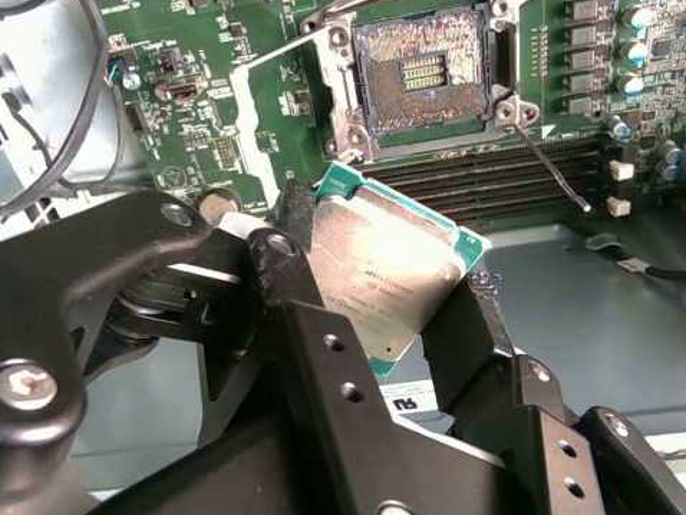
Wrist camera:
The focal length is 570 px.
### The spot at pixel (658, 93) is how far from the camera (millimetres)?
Approximately 266 millimetres.

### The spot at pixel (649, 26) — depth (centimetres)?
25.0 centimetres from the camera.

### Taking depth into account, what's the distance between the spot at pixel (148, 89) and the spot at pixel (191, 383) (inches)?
~5.5 inches

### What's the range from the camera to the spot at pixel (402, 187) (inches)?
Somewhere near 11.6 inches.

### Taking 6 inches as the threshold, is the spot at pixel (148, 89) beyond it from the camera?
Yes.

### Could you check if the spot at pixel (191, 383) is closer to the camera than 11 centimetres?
No.

